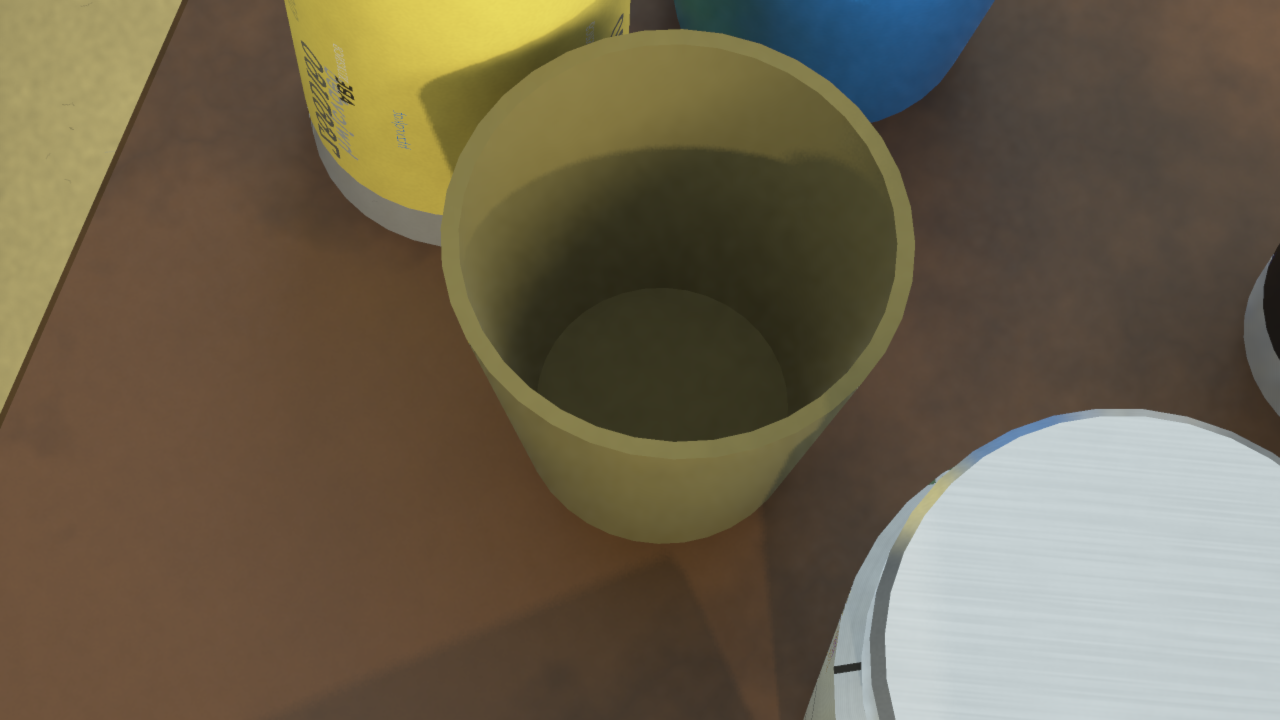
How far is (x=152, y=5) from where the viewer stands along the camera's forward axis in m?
1.49

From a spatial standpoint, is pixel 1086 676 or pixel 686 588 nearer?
pixel 1086 676

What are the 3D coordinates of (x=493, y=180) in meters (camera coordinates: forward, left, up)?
(0.415, 0.025, 0.031)

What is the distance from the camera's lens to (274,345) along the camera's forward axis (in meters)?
0.48

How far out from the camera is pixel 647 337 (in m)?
0.48

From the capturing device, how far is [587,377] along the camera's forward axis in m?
0.47

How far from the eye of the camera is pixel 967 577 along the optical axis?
35.5cm

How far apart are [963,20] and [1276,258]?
0.252ft

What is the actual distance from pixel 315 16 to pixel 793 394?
0.12 metres

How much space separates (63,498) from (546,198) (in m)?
0.11

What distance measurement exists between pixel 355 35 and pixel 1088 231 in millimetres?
164

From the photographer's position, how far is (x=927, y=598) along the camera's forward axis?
1.159 feet

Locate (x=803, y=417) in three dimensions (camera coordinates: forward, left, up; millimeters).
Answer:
(389, -27, -9)

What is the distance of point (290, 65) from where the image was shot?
1.648 feet

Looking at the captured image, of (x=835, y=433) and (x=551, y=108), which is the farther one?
(x=835, y=433)

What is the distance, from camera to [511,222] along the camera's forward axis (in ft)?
1.41

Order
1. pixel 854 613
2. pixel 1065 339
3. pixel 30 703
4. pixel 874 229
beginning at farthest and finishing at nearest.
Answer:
pixel 1065 339 > pixel 30 703 > pixel 874 229 > pixel 854 613
